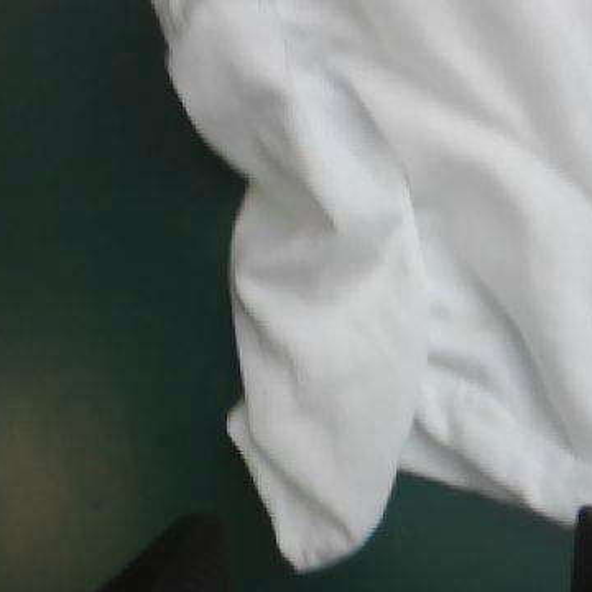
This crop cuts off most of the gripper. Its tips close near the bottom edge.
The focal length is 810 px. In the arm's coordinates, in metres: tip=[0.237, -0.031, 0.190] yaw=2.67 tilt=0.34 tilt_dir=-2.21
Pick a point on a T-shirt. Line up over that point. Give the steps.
T-shirt: at (533, 245)
Spot straight below the gripper: (378, 462)
Gap right in the image ≈ 0.048 m
Gap up in the image ≈ 0.059 m
Image right, in the arm's axes = (cos(yaw), sin(yaw)) = (cos(2.67), sin(2.67)) = (-0.891, 0.454)
Image up, in the arm's axes = (-sin(yaw), cos(yaw)) = (-0.454, -0.891)
Move = gap right · image right + gap up · image up = 0.048 · (-0.891, 0.454) + 0.059 · (-0.454, -0.891) = (-0.070, -0.031) m
Target = tip + move = (0.237, -0.031) + (-0.070, -0.031) = (0.167, -0.062) m
Length of the move = √((-0.070)² + (-0.031)²) = 0.077 m
Already lined up (within 0.02 m)? 0.077 ≥ 0.02, so no
